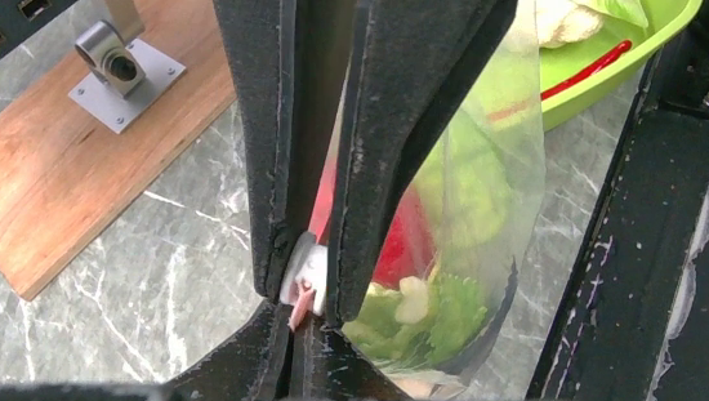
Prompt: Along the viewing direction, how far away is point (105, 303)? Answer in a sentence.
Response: The distance between the lens and point (105, 303) is 47.6 cm.

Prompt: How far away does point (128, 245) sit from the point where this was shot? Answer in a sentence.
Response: In camera coordinates, point (128, 245) has a depth of 50.3 cm.

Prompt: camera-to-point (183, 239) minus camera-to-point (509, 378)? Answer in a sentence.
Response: Taking point (509, 378) as the reference, point (183, 239) is farther away by 10.3 cm.

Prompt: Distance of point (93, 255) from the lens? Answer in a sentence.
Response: From where the picture was taken, point (93, 255) is about 50.3 cm away.

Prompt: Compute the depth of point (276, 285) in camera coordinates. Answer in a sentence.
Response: The distance between the camera and point (276, 285) comes out to 10.8 cm.

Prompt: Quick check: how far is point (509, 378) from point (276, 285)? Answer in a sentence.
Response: The real-world distance between point (509, 378) and point (276, 285) is approximately 33.0 cm.

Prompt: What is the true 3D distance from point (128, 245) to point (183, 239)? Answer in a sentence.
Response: Going straight from point (128, 245) to point (183, 239) covers 5.6 cm.

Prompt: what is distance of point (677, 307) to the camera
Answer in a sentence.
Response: The scene depth at point (677, 307) is 39.5 cm.

